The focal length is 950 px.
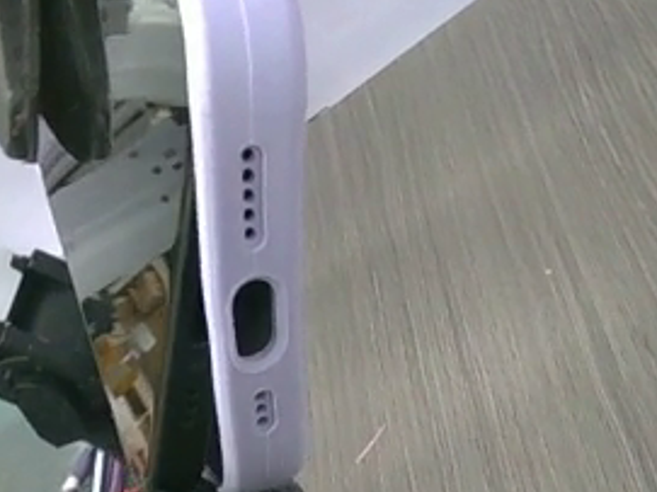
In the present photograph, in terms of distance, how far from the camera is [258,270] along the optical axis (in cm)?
10.5

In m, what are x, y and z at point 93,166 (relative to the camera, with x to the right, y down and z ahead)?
(-0.043, -0.014, 0.173)

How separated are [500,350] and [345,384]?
0.10m

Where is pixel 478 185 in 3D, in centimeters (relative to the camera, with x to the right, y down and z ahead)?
(8.5, -3.3, 56.0)

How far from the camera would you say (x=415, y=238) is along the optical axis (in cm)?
56.9

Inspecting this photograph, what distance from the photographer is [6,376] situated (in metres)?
0.50

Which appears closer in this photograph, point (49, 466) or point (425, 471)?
point (425, 471)

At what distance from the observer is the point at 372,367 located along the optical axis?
525mm

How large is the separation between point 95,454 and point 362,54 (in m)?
0.37

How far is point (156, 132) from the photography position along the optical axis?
6.72 inches

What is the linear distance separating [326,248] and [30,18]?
46.0 centimetres

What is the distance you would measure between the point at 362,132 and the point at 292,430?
1.882 ft

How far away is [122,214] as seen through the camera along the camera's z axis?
6.67 inches

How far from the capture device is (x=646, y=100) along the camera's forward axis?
0.51 metres

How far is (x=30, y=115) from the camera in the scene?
0.17 m

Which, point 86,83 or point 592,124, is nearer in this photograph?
point 86,83

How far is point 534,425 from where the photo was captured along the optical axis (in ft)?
1.41

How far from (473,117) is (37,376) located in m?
0.30

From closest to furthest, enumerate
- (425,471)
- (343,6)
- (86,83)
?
(86,83)
(425,471)
(343,6)

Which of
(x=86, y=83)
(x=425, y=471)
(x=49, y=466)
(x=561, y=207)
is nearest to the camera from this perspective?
(x=86, y=83)

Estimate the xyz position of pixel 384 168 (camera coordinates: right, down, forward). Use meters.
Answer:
(0.035, -0.048, 0.634)

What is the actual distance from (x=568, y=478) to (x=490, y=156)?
0.23 metres
